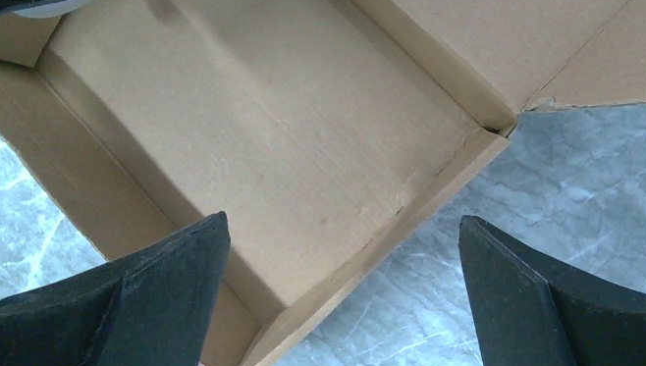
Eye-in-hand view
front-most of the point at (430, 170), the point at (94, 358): the point at (94, 358)
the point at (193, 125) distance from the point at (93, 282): 19.2 cm
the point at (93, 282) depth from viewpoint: 9.1 cm
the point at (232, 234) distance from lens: 27.2 cm
